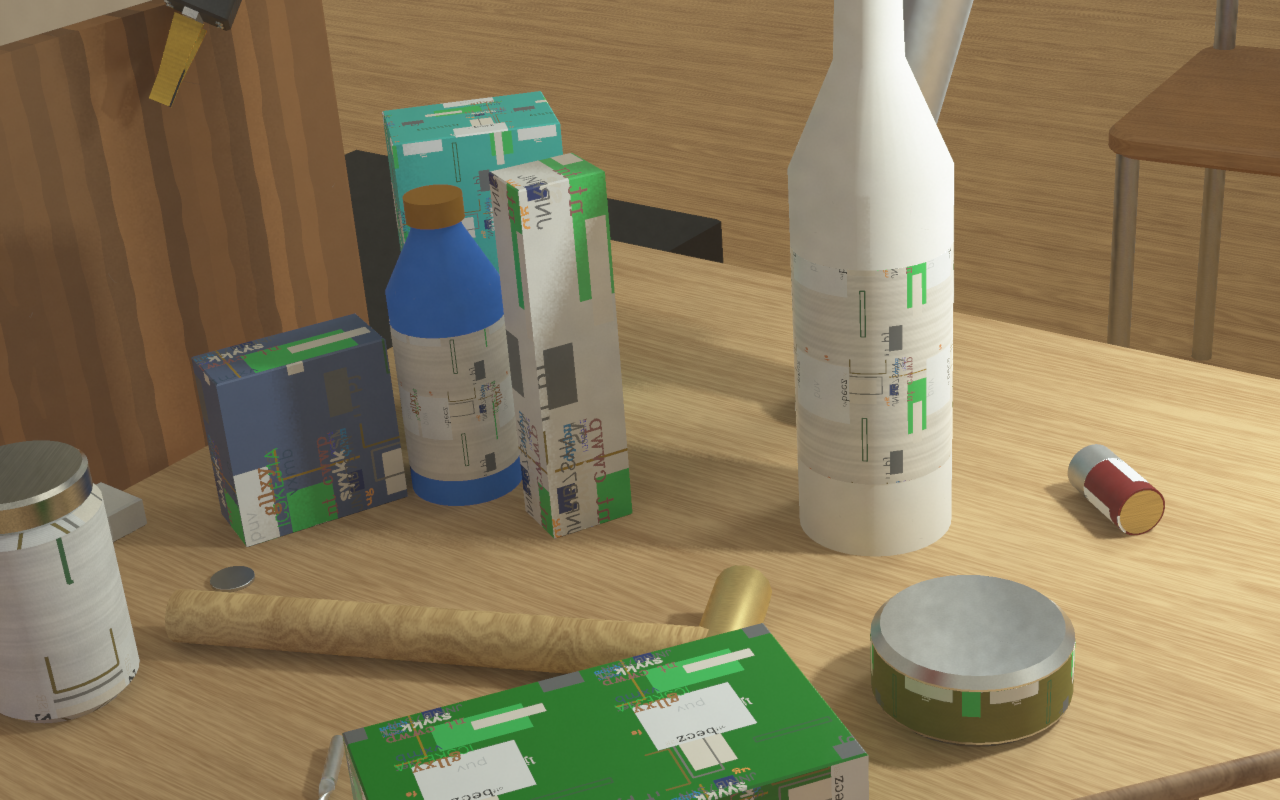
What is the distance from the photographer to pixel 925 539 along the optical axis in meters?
0.892

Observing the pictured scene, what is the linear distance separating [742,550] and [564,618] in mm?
126

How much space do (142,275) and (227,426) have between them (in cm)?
44.6

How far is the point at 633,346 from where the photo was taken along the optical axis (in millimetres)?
1130

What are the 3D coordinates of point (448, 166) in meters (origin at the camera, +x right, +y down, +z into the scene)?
(-0.101, -0.123, 0.960)

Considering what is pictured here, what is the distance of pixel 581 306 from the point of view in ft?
2.893

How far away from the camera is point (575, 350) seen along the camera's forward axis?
889 mm

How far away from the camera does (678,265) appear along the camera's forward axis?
1.245 m

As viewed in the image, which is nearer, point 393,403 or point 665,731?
point 665,731

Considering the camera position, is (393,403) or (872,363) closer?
(872,363)

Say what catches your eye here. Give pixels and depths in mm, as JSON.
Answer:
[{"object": "coin", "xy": [232, 579], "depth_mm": 908}, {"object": "can", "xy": [972, 660], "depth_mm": 745}]

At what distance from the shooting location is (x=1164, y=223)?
314.4 cm

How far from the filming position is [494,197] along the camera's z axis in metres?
0.872

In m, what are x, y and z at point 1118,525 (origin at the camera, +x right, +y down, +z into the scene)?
(0.231, 0.061, 0.884)

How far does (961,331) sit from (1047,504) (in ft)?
0.710

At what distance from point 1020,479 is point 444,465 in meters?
0.299

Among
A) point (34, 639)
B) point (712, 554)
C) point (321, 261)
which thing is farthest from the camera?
point (321, 261)

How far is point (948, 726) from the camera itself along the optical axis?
0.744 metres
